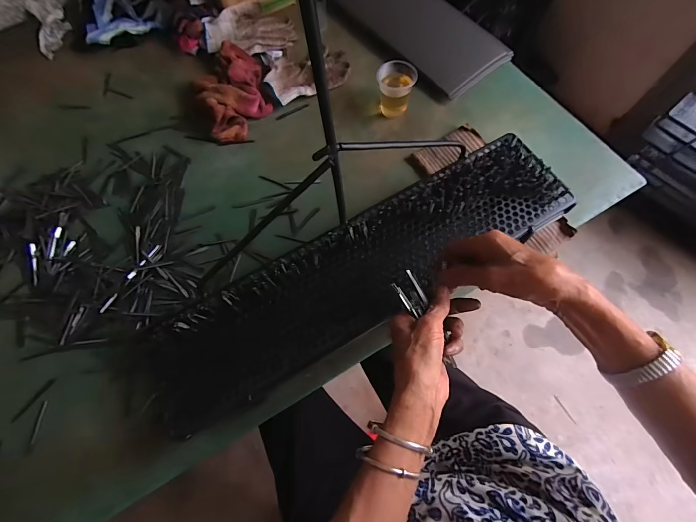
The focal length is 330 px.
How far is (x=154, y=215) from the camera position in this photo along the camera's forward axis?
1.822ft

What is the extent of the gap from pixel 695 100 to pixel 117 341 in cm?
158.2

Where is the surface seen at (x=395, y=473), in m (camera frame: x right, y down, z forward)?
(0.041, 0.183, 0.285)

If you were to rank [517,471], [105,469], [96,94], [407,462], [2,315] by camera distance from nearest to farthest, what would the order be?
[407,462]
[517,471]
[105,469]
[2,315]
[96,94]

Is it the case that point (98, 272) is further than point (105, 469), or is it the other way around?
point (98, 272)

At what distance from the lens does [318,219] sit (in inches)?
22.19

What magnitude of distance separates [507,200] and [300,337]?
346 mm

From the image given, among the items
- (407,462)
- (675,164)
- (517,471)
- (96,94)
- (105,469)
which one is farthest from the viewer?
(675,164)

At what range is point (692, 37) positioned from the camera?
98.1 centimetres

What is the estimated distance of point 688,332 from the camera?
1098 mm

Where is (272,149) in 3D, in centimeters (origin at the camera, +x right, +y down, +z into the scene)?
(-13.8, -20.3, 60.1)

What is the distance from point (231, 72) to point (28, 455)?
67.6 cm

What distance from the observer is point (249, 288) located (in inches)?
16.81

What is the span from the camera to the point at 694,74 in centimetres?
101.3

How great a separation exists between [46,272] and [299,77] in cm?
54.6

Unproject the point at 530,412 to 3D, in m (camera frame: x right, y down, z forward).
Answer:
(0.562, 0.468, 1.019)

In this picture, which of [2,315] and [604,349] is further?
[2,315]

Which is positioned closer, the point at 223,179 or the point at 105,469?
the point at 105,469

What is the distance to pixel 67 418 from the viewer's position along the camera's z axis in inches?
17.92

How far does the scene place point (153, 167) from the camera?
0.591m

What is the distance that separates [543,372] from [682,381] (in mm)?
823

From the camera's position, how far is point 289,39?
684 millimetres

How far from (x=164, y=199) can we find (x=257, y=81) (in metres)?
0.291
